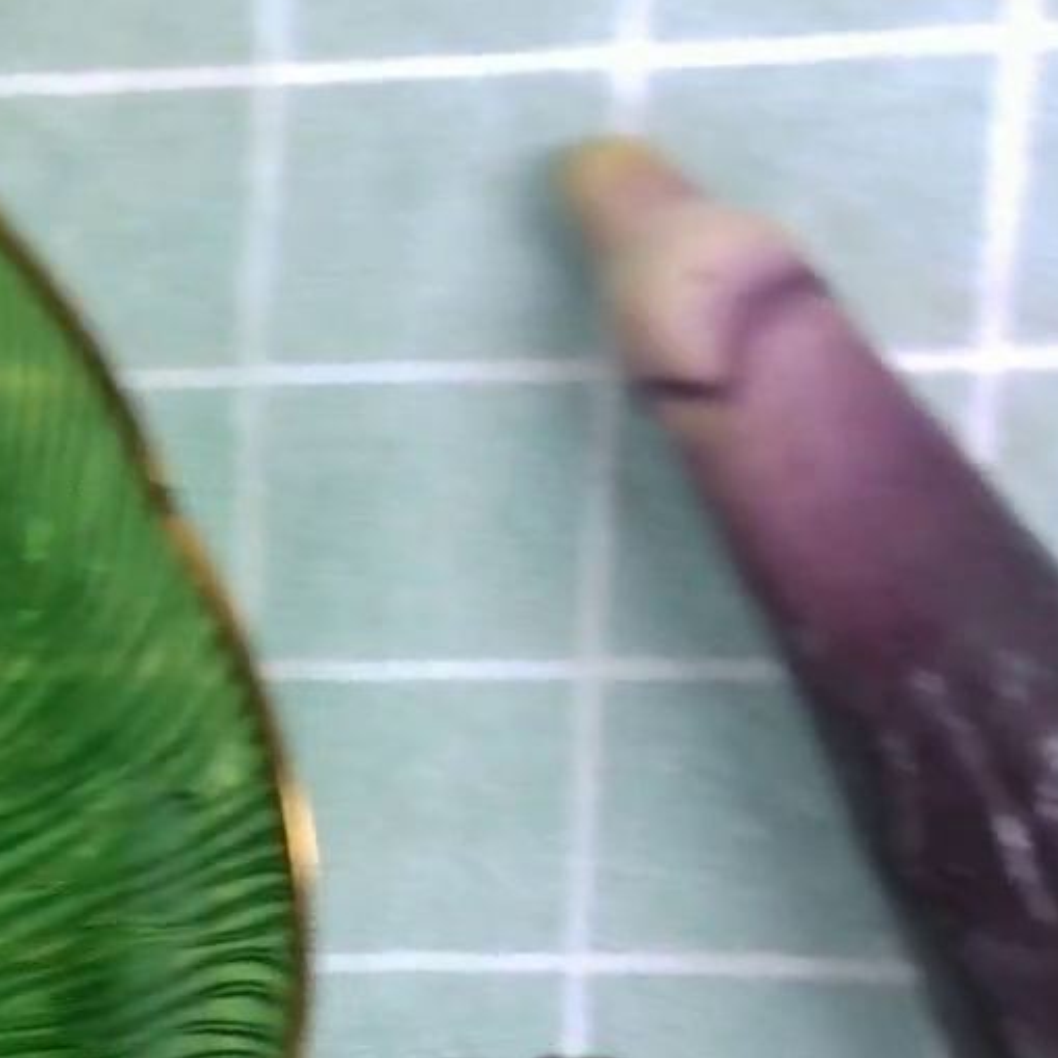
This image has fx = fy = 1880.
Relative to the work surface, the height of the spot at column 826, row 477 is 1.8 centimetres.
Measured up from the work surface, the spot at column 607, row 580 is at 0.0 centimetres.
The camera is 24.0 centimetres above the work surface.
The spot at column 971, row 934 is 2.7 centimetres above the work surface.
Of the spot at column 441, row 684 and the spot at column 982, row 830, the spot at column 441, row 684 is lower.
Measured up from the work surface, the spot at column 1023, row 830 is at 2.6 centimetres.
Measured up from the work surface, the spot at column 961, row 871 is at 2.6 centimetres.
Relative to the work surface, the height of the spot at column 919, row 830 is 2.5 centimetres.
